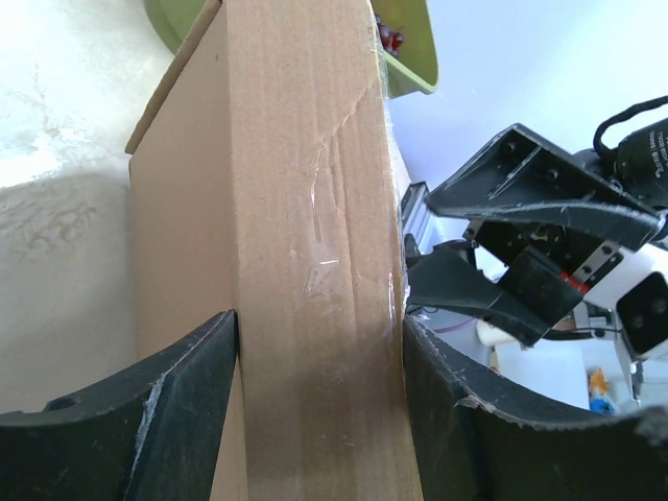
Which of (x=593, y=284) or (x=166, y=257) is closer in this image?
(x=166, y=257)

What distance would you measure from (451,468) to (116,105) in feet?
1.209

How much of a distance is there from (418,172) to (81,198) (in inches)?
30.12

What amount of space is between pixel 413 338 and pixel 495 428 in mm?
60

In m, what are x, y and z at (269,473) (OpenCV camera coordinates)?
(-0.023, 0.070, 0.129)

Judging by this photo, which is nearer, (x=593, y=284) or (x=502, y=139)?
(x=502, y=139)

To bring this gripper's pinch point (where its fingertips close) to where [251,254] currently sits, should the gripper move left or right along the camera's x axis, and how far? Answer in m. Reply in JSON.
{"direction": "left", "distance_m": 0.022}

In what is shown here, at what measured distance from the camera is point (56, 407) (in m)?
0.068

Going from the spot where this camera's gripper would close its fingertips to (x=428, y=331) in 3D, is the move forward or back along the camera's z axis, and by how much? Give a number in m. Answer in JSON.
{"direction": "back", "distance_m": 0.026}

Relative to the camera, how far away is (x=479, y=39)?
0.753m

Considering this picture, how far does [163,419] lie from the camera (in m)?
0.082

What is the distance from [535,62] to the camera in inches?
29.21

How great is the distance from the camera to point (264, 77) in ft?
0.481

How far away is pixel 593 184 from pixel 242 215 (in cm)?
20.0

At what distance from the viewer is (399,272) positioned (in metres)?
0.144

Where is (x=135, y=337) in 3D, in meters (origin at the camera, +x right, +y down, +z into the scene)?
(-0.161, 0.066, 0.317)

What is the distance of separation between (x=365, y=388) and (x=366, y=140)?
88mm

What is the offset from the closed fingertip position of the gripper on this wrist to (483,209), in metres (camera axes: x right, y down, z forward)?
(0.086, -0.049, 0.072)

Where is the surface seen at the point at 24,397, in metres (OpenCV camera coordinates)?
(-0.197, 0.089, 0.251)

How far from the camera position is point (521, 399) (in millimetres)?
74

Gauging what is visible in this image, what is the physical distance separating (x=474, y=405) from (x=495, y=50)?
0.839m

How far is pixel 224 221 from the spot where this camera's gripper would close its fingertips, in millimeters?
50

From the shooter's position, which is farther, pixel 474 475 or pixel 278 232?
pixel 278 232

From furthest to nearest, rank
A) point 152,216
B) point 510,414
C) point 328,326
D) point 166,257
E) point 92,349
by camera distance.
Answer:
point 92,349 > point 152,216 > point 166,257 > point 328,326 > point 510,414

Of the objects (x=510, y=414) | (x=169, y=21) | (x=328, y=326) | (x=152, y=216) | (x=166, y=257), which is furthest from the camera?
(x=169, y=21)

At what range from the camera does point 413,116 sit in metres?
0.878

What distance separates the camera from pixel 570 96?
75.3cm
